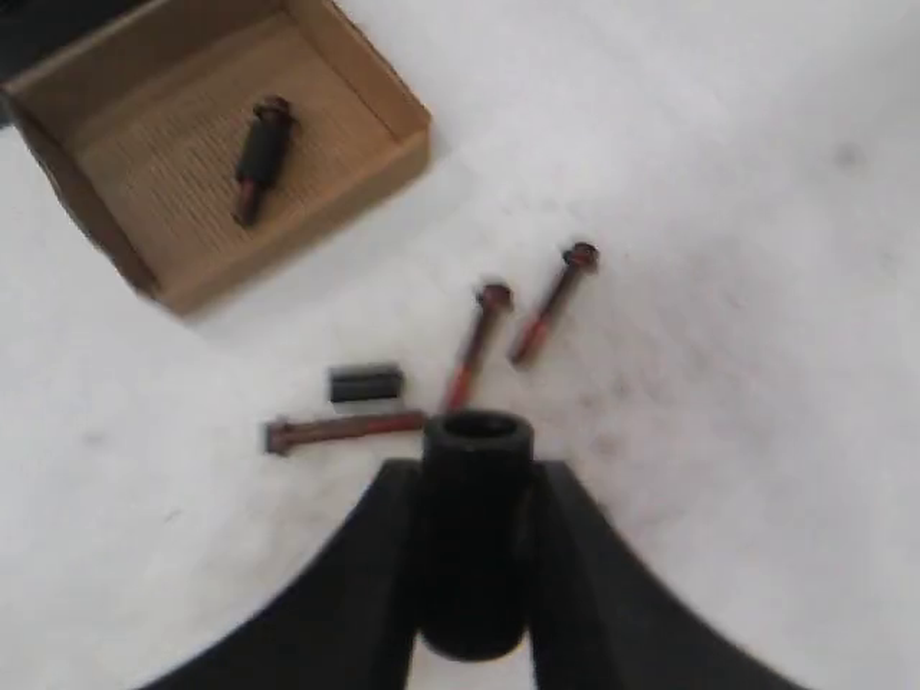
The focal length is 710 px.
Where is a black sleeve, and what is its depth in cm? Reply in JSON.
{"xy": [475, 534], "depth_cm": 10.2}
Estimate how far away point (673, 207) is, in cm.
40.4
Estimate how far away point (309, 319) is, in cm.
36.2
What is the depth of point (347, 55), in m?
0.38
